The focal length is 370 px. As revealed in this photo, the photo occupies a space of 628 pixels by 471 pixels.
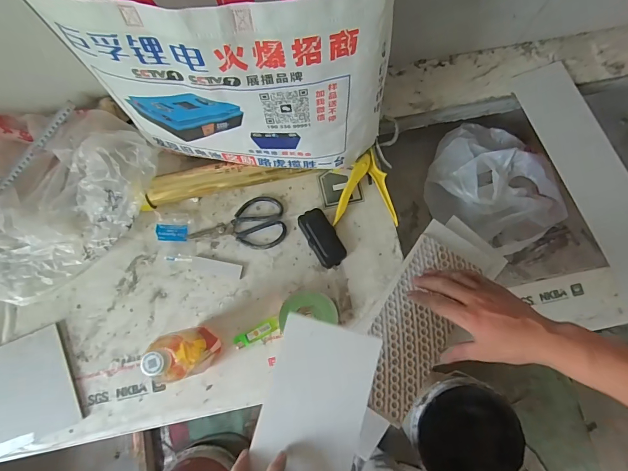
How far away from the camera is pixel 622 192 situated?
0.656 metres

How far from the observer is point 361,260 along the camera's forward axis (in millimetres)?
667

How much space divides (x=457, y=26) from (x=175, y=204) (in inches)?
25.13

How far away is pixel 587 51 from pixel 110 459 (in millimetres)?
1831

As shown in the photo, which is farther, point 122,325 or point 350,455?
point 122,325

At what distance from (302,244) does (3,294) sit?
536 mm

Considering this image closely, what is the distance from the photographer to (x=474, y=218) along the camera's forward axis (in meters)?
0.803

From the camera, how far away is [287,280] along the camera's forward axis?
66.5 cm

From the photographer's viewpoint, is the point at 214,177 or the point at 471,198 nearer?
the point at 214,177

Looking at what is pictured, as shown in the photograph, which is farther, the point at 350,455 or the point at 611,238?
the point at 611,238

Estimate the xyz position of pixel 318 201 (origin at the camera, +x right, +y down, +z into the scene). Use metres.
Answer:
(0.010, -0.064, 0.697)

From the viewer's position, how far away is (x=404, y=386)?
1.971 ft

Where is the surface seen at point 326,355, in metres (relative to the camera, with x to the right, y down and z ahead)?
(0.017, 0.155, 0.474)

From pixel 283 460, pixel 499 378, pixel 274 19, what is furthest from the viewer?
pixel 499 378

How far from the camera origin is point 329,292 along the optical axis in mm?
657

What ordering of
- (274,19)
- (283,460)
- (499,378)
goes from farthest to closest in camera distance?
1. (499,378)
2. (283,460)
3. (274,19)

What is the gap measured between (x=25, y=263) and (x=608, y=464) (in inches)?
76.09

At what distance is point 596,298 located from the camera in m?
0.648

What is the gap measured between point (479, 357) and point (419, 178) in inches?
18.05

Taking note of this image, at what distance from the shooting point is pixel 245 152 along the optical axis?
594mm

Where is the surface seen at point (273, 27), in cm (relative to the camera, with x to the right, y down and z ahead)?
(-4.1, -21.0, 37.3)

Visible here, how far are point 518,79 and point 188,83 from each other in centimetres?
65.4

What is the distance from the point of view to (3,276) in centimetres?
66.5
